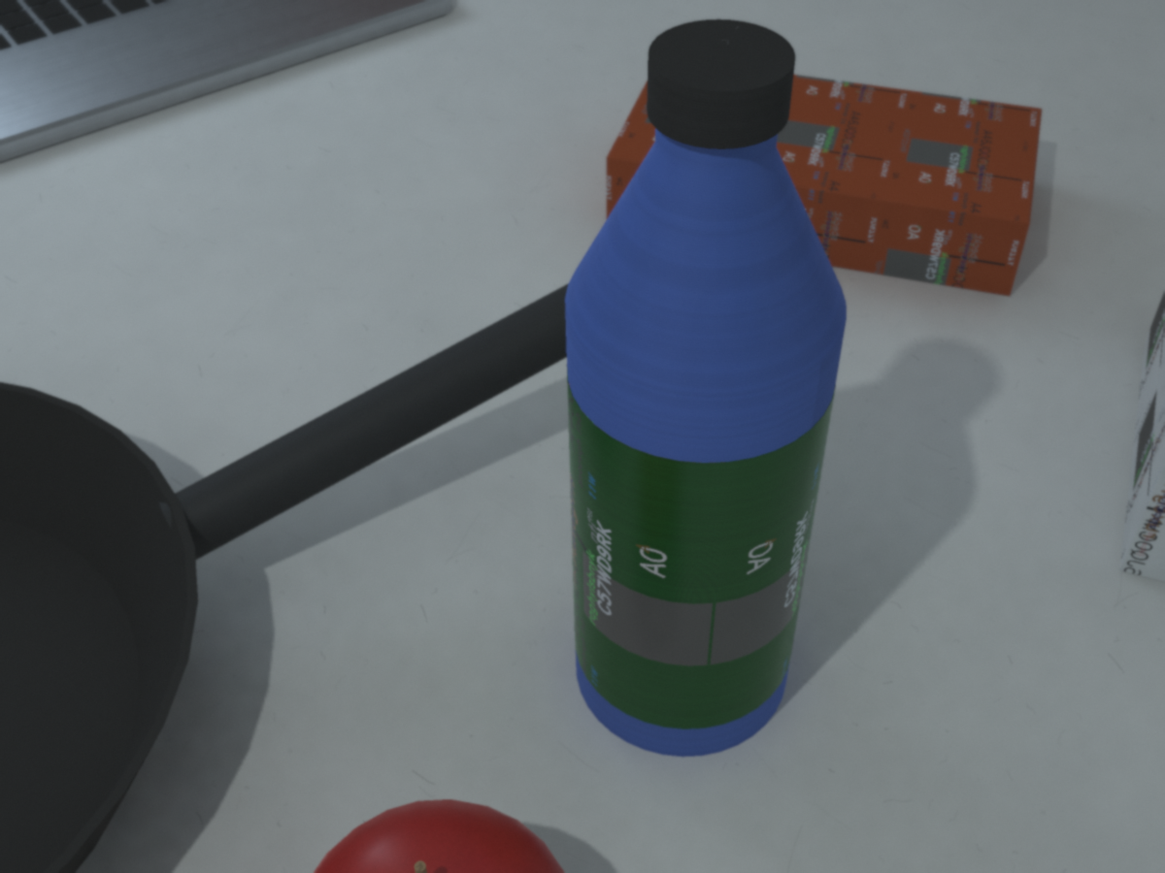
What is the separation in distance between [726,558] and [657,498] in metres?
0.03

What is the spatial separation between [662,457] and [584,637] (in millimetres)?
95

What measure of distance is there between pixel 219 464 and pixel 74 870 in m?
0.16

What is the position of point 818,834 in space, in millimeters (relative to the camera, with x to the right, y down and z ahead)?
(67, 114, 374)

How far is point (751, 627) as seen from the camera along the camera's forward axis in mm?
353

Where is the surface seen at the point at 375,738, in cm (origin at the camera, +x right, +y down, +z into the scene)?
(-6.3, 9.2, 39.8)

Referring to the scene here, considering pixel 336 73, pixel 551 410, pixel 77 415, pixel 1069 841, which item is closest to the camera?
pixel 1069 841

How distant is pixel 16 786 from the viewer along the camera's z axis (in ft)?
1.26

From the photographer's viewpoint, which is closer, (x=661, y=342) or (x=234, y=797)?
(x=661, y=342)

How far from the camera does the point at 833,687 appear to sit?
409 millimetres

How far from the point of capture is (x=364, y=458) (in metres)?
0.42

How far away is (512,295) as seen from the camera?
0.55 m

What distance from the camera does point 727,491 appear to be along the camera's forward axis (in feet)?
1.02

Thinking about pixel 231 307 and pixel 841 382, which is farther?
pixel 231 307

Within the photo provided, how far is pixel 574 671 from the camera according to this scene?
415 millimetres

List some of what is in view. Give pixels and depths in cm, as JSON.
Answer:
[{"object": "bottle", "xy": [699, 404], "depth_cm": 29.1}]

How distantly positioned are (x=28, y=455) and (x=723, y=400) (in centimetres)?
27.3

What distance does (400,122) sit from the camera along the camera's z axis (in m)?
0.65
